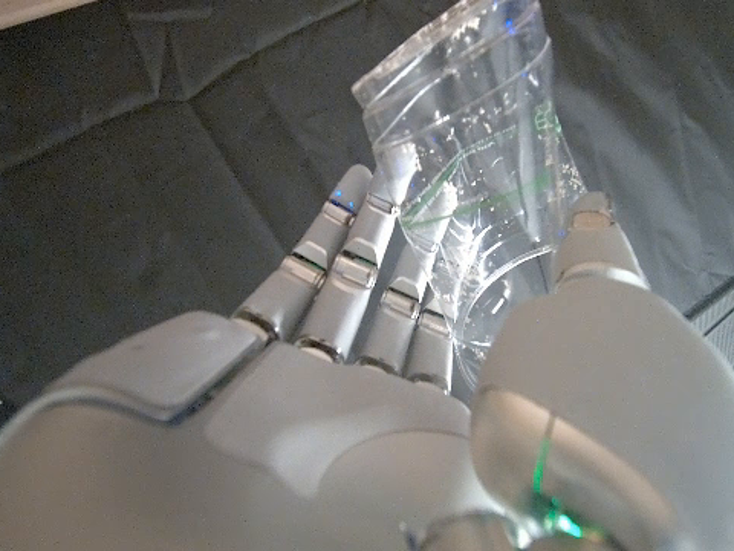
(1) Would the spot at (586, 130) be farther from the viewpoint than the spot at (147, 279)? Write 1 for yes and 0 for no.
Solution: 1
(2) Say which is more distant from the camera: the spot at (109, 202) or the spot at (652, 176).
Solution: It's the spot at (652, 176).
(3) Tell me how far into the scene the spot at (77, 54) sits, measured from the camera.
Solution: 475 mm.
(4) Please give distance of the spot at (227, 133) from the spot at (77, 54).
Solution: They're about 171 mm apart.
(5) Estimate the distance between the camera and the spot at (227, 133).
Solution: 513 mm, roughly.
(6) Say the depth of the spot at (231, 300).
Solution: About 532 mm from the camera.
